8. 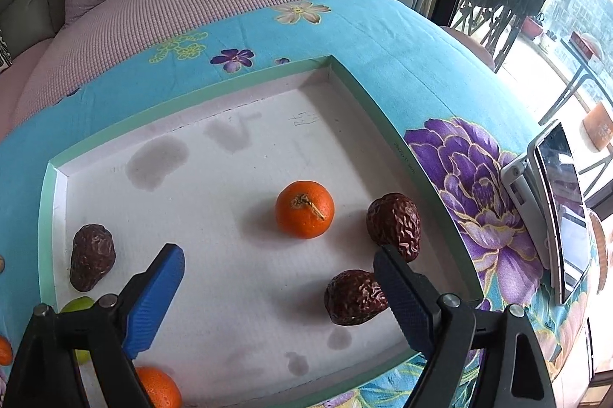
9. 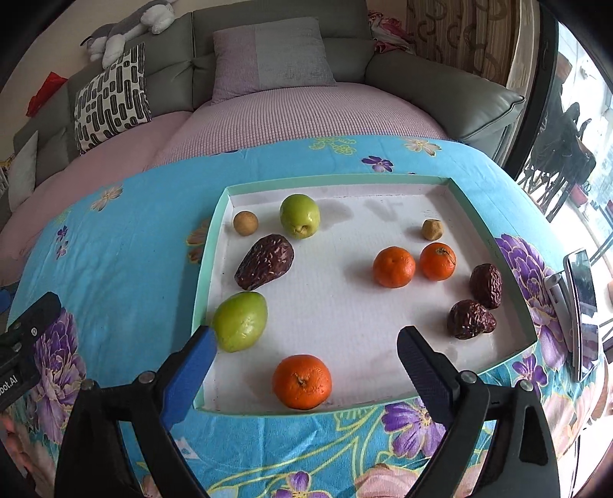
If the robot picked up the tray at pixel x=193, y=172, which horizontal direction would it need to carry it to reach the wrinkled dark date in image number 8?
Right.
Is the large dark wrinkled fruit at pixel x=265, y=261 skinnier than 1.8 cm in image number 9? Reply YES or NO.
NO.
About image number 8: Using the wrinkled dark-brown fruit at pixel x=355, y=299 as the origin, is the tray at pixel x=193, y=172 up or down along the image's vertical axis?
Up.
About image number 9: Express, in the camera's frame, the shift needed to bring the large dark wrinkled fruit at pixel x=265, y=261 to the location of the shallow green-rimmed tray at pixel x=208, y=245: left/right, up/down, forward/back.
Left 5.8 cm, up 1.5 cm and forward 1.8 cm.
